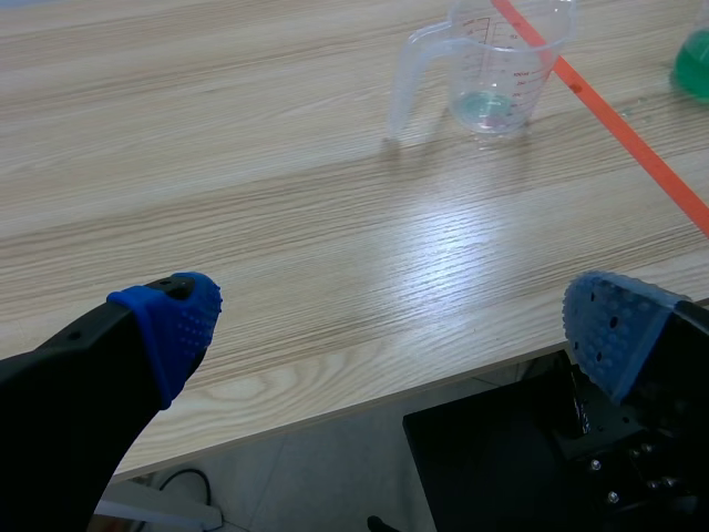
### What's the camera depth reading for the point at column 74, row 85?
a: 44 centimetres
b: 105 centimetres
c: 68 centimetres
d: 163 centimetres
a

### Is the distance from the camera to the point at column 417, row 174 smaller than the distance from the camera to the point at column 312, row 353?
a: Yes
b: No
b

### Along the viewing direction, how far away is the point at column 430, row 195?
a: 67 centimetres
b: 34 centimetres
b

